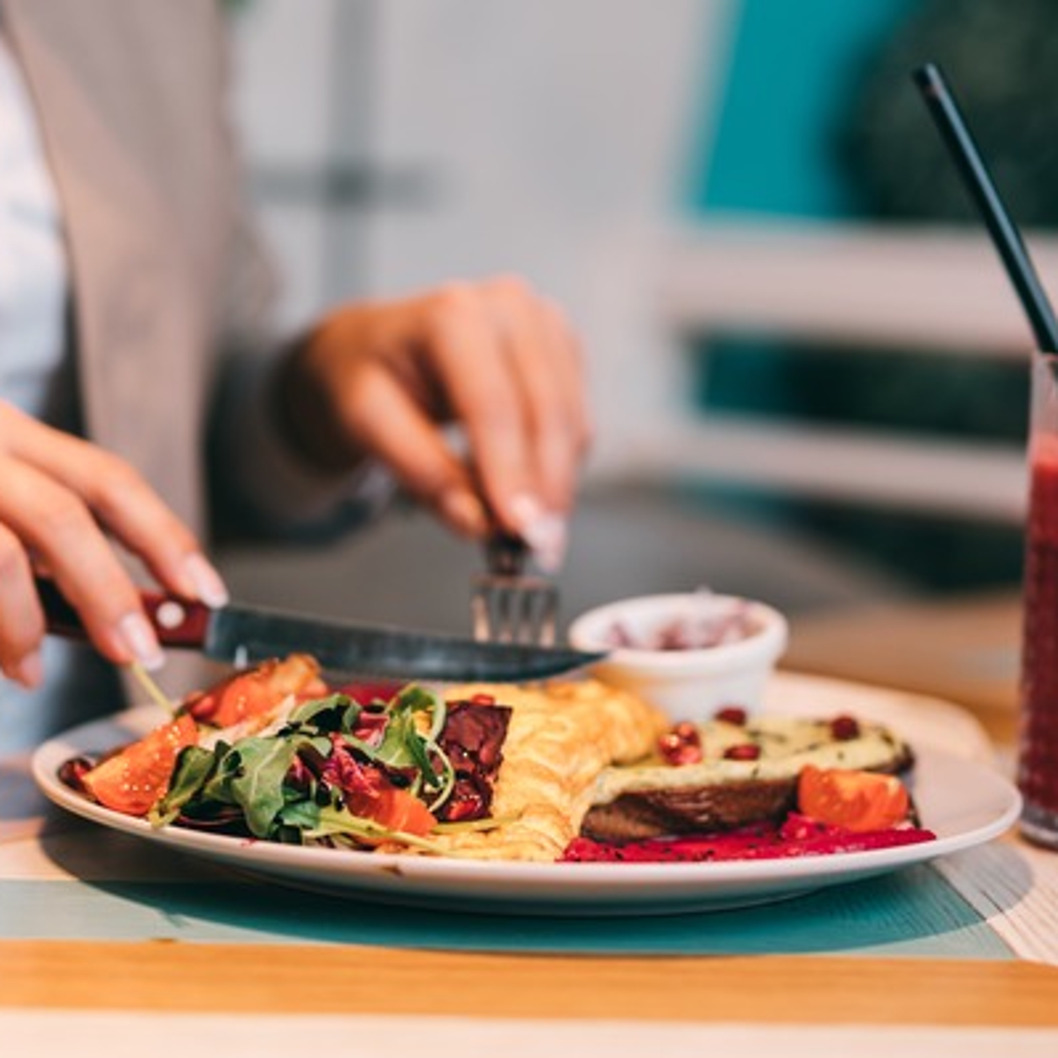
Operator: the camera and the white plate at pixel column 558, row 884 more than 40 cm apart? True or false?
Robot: true
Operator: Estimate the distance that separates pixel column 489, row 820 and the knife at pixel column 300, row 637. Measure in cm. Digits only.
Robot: 14.9
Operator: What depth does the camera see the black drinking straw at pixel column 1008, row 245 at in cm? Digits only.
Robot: 99.3
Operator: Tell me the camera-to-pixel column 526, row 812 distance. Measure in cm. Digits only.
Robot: 87.1
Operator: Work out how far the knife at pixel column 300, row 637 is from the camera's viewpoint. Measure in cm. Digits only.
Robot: 99.9
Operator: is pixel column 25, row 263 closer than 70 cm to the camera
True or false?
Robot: false
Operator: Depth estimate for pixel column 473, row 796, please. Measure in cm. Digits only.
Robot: 86.9
